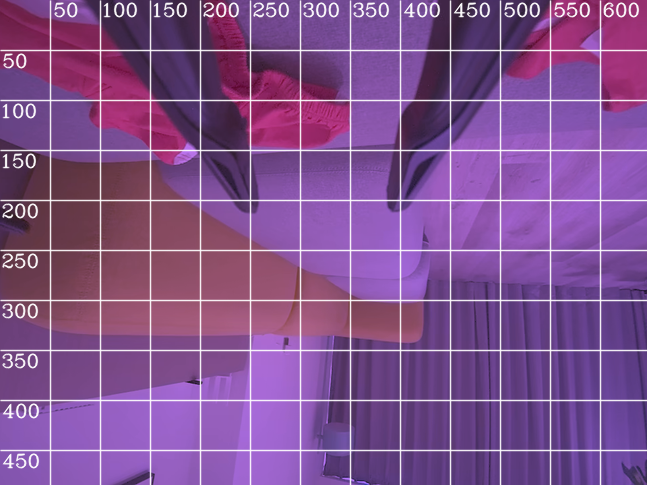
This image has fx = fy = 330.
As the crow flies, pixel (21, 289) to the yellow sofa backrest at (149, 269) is 0.25m.
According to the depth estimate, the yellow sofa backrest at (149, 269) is 0.77m from the camera.
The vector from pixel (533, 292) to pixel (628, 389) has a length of 1.09m.
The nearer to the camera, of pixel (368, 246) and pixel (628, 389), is pixel (368, 246).
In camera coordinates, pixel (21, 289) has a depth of 0.67m.
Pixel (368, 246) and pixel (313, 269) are 0.56m apart.
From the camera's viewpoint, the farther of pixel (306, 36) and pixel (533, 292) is pixel (533, 292).
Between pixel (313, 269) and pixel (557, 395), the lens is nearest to pixel (313, 269).
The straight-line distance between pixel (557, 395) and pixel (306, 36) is 3.76m.
